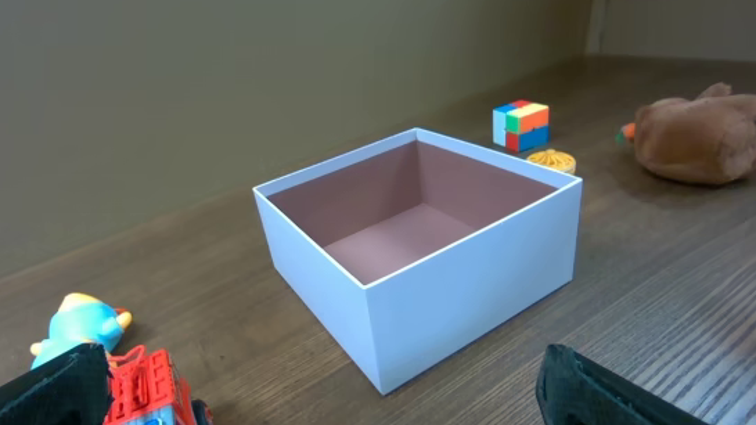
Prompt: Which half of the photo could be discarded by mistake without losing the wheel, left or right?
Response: Right

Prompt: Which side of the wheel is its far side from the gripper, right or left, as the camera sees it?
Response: Left

